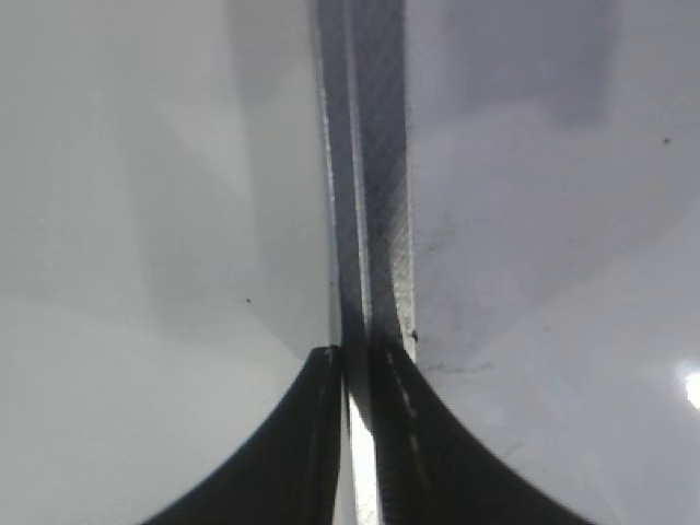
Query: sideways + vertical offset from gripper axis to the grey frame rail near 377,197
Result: right by 0.003 meters; up by 0.046 meters
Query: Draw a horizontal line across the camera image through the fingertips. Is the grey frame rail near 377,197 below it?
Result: no
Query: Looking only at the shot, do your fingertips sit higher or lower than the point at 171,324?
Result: lower
